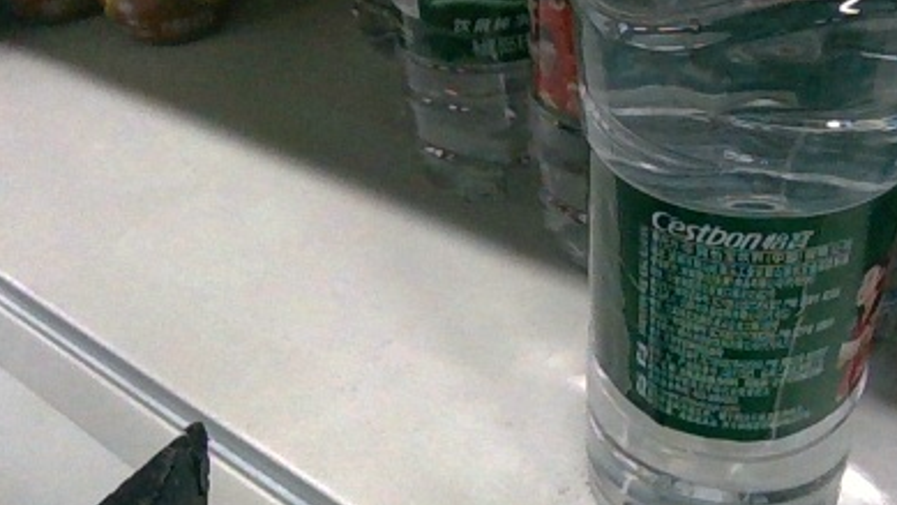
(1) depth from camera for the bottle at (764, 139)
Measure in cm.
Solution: The distance between the lens and the bottle at (764, 139) is 13.8 centimeters.
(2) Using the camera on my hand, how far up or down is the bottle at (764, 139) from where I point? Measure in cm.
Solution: To bring the jaws onto the bottle at (764, 139) vertically in the wrist view, the gripper should travel 1.6 centimeters up.
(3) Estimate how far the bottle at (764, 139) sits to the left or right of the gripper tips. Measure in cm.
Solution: The horizontal offset in the image from the tool tip to the bottle at (764, 139) is 3.1 centimeters to the right.
